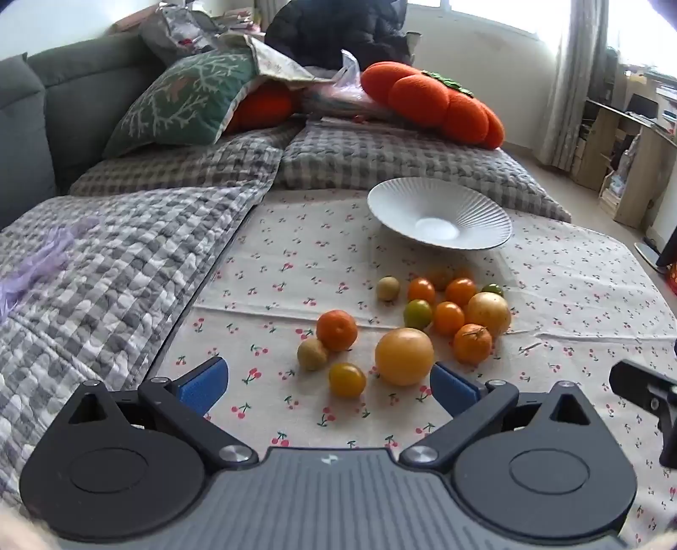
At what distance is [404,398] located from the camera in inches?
9.56

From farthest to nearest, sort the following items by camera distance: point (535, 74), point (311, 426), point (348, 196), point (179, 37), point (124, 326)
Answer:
point (535, 74)
point (179, 37)
point (348, 196)
point (124, 326)
point (311, 426)

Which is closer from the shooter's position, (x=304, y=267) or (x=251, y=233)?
(x=304, y=267)

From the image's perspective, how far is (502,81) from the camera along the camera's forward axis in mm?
1715

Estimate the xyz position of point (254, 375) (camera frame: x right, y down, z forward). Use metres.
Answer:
(-0.064, 0.075, 0.266)

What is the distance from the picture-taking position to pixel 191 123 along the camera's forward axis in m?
0.53

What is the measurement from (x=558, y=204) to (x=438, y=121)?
30.7 cm

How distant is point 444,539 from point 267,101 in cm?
78.7

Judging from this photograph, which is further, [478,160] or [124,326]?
[478,160]

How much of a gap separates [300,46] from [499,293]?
4.325ft

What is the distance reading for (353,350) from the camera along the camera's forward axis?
288 millimetres

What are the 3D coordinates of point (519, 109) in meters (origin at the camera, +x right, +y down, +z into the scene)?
(1.467, -1.380, 1.790)

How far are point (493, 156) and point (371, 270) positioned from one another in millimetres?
481

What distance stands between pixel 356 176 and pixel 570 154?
7.417 feet

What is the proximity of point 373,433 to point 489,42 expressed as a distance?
8.667 feet

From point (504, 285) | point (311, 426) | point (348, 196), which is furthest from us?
point (348, 196)

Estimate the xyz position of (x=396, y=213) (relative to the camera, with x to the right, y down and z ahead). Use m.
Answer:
(0.104, -0.115, 0.460)

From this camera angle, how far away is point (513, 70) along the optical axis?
64.28 inches

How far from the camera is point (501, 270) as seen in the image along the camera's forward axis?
14.88 inches

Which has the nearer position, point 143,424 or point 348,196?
point 143,424

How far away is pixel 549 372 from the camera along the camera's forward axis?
24.7cm

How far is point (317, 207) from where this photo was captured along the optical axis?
1.736 ft

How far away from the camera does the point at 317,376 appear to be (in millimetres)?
265
